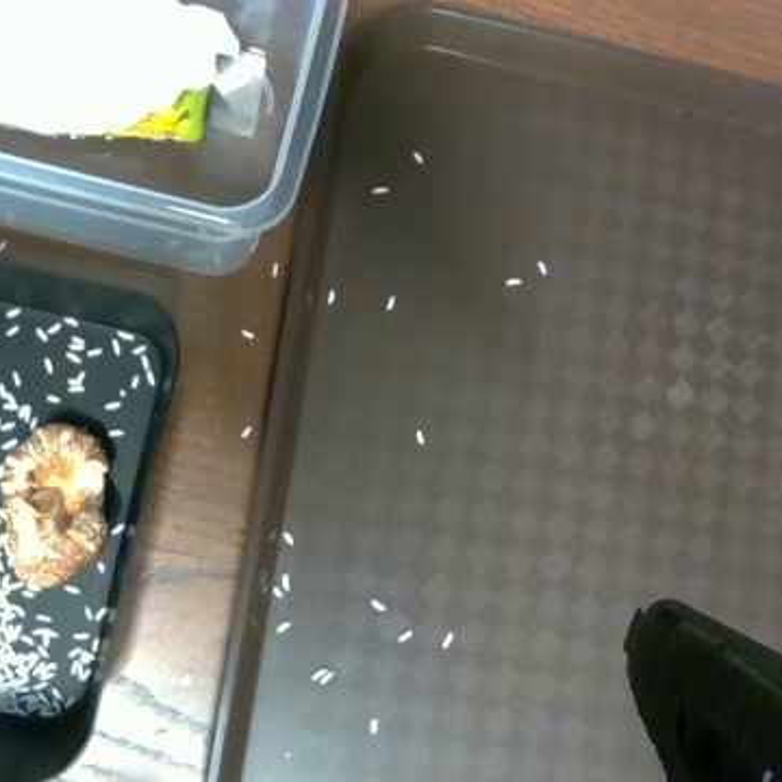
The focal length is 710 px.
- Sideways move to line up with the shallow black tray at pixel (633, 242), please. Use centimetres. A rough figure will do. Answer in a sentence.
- My estimate is 16 cm to the right.
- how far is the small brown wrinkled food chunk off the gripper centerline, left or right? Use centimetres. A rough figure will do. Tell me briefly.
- Estimate: 10 cm to the left.
